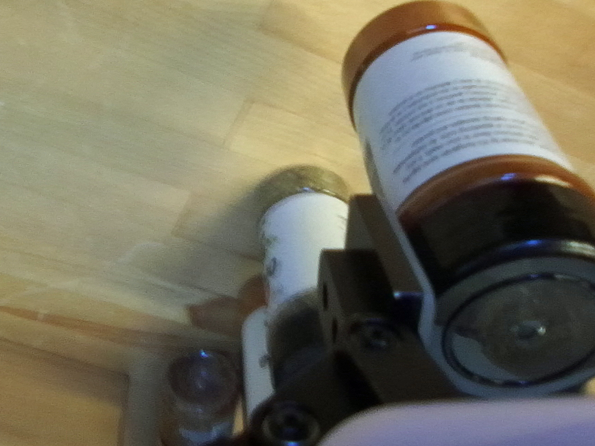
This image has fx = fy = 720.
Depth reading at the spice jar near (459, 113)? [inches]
approx. 6.6 inches
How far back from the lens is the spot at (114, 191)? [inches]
approx. 12.9 inches
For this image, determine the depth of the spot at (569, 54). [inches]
approx. 12.2 inches
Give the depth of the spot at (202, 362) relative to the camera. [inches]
approx. 15.5 inches
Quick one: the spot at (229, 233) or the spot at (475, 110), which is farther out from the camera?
the spot at (229, 233)
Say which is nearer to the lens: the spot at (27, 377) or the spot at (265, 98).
the spot at (265, 98)
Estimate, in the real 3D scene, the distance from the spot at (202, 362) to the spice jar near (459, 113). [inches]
approx. 10.4 inches
